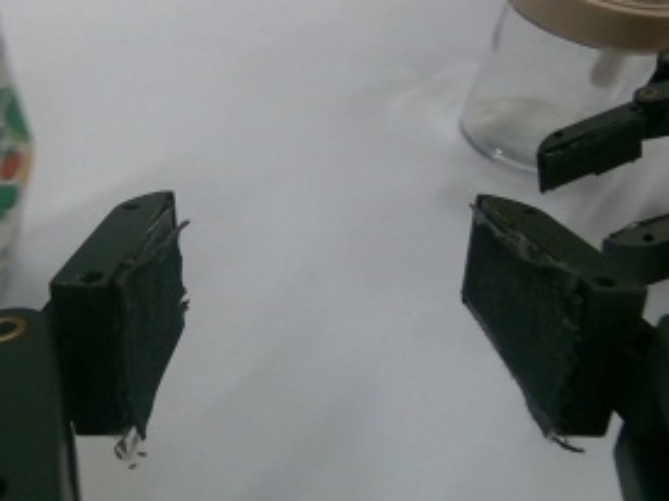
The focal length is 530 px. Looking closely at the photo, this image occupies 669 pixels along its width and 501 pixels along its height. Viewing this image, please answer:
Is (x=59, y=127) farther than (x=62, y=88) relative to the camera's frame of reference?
No

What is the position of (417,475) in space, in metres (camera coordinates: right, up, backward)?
(0.027, -0.074, -0.176)

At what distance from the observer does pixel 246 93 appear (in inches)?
12.37

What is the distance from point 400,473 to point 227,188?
0.491 feet

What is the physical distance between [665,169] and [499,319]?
0.950 ft

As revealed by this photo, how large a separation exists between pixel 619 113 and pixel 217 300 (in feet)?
0.584

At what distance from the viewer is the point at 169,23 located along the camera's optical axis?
14.22 inches

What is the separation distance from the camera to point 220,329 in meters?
0.200

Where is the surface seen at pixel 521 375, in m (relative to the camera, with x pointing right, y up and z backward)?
(0.032, -0.021, -0.094)

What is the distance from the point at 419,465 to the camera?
7.02 inches

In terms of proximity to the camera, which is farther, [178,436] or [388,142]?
[388,142]

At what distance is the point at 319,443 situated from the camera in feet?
0.581

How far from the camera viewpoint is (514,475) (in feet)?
0.598

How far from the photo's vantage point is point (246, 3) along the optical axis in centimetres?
40.0

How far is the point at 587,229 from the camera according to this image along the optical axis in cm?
27.7

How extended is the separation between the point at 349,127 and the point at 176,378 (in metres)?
0.182

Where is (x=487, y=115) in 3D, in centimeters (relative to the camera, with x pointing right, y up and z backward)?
(8.3, 7.4, -29.6)

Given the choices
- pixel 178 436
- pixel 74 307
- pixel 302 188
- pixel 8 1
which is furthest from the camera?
pixel 8 1

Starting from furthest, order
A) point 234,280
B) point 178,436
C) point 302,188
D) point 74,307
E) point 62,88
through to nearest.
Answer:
point 62,88, point 302,188, point 234,280, point 178,436, point 74,307

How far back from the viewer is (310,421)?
18.2 cm

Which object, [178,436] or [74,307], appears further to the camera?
[178,436]

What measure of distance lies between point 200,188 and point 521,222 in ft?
0.608

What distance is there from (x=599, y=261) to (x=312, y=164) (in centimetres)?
20.7
